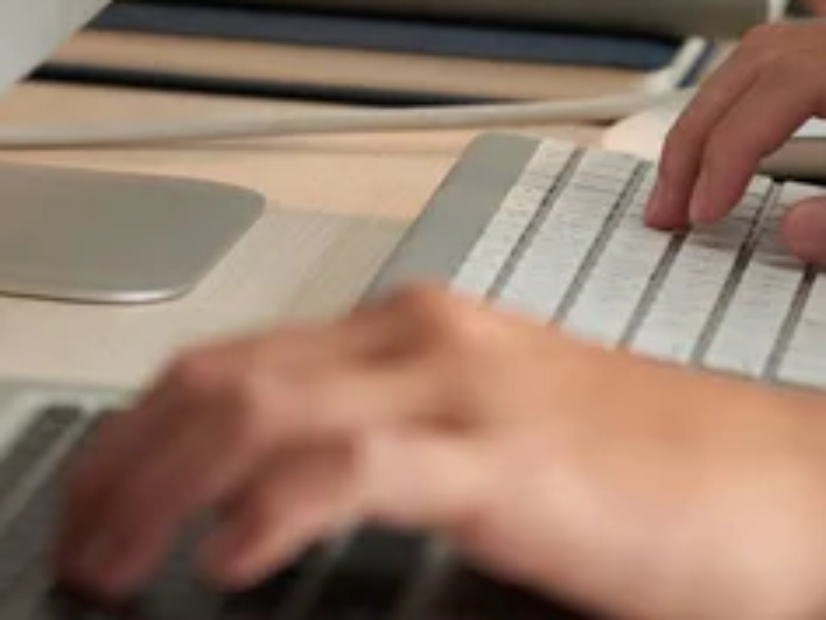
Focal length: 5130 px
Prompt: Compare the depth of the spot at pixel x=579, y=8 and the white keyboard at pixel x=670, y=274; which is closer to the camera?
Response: white keyboard at pixel x=670, y=274

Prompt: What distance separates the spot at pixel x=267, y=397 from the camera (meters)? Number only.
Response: 1.56

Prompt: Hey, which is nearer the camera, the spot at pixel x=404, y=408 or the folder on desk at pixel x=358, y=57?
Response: spot at pixel x=404, y=408

